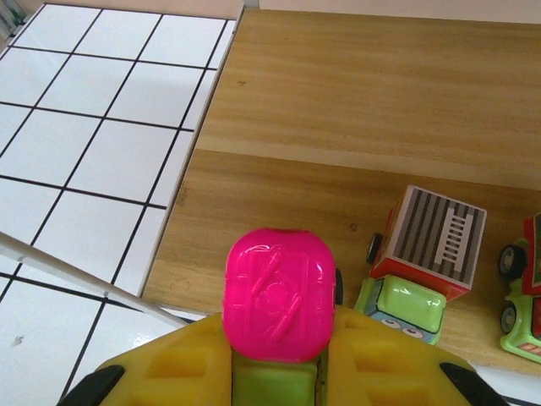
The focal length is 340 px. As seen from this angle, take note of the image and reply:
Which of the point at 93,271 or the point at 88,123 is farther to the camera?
the point at 88,123

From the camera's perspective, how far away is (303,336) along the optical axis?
0.067 m

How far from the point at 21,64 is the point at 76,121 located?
0.496 feet

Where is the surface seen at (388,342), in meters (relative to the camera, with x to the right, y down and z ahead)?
(0.025, 0.029, 0.070)

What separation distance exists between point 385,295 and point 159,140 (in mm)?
334

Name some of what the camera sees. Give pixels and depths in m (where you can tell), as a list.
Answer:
- white frame rail [84,279]
- orange-and-green toy truck [423,254]: 0.105 m

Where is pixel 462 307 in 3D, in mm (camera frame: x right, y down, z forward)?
(75, 39, 128)

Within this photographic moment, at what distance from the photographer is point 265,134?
0.174m

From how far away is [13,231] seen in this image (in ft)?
1.119

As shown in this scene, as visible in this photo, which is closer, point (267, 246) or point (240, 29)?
point (267, 246)

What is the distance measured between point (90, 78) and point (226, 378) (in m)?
0.479

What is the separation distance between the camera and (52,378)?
277 millimetres

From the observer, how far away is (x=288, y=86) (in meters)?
0.188

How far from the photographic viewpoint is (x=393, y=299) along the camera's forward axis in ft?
0.360

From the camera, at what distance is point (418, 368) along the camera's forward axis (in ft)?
0.209

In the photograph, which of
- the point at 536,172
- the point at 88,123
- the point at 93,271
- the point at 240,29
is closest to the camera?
the point at 536,172

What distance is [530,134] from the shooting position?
0.164 m

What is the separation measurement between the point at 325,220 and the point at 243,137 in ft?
0.203
